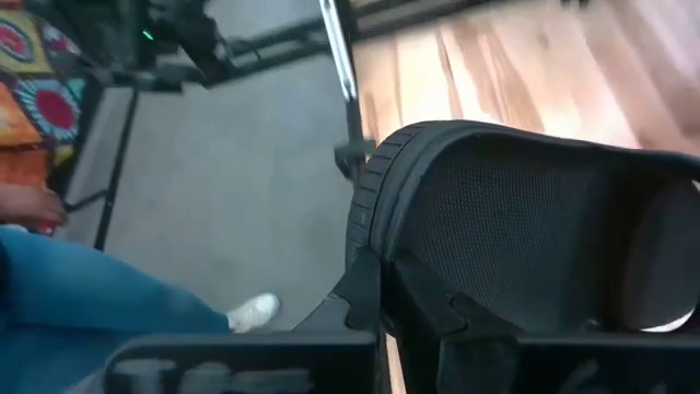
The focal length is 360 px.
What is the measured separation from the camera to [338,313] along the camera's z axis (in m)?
0.065

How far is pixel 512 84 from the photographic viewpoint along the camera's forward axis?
48.7cm

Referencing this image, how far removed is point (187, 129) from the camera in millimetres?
1770

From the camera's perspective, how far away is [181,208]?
1.568 m

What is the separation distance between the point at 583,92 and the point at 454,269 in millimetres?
433

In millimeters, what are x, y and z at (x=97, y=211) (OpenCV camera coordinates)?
(-1233, 62, 1701)

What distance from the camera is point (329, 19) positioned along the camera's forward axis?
0.522 m

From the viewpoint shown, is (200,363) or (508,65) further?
(508,65)

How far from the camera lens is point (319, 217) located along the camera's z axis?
1.361m

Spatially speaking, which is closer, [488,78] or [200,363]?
[200,363]

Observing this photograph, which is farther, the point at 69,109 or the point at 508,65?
the point at 69,109

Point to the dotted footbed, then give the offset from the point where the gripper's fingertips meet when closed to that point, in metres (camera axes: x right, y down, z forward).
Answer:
(514, 229), offset (0.063, -0.005, 0.050)

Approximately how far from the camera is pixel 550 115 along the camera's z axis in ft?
1.484

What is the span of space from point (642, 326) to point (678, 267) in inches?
1.51

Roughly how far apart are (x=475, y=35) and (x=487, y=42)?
2.3cm

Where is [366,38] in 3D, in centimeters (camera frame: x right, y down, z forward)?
(2.5, -27.2, 60.1)

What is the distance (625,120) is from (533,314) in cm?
37.9

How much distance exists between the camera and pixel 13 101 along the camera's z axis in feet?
5.230
